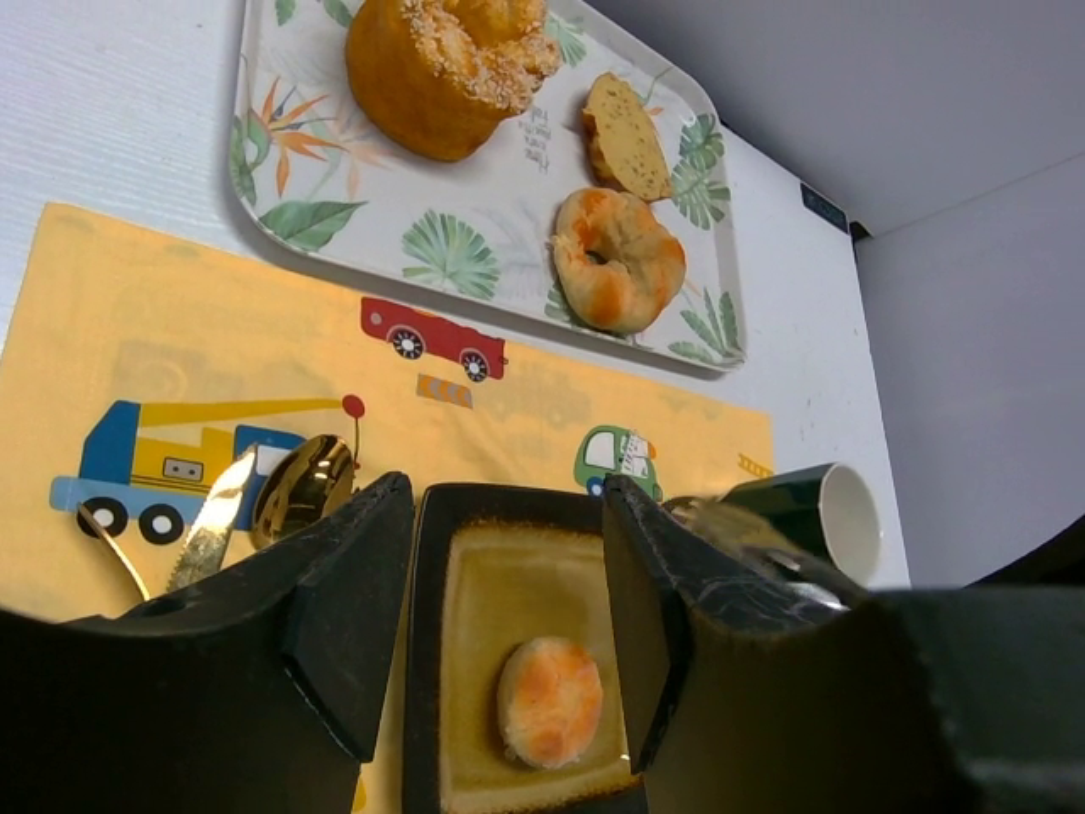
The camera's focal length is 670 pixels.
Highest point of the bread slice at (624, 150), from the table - 1.5 in
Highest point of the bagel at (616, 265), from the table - 2.2 in
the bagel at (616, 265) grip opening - 4.1 in
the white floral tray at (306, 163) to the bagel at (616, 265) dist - 8.8 in
